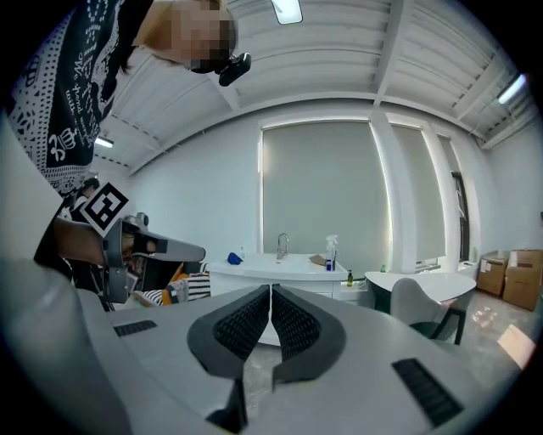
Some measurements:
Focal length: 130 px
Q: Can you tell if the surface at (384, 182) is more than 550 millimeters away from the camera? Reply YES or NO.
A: YES
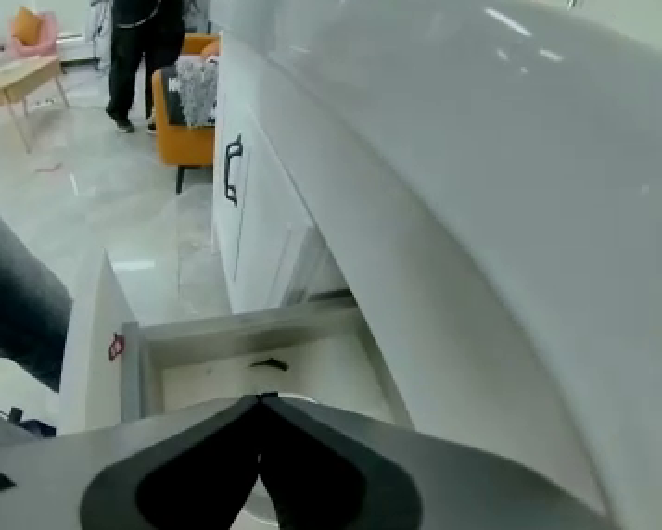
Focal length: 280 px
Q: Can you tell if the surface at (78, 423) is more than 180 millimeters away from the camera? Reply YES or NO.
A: NO
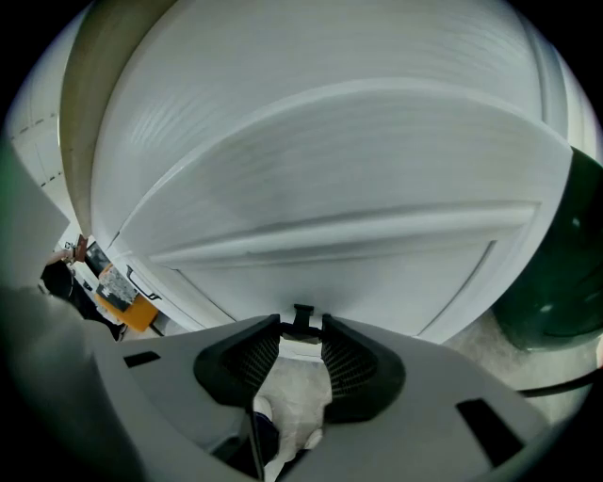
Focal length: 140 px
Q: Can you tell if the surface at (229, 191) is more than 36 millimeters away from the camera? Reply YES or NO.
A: YES
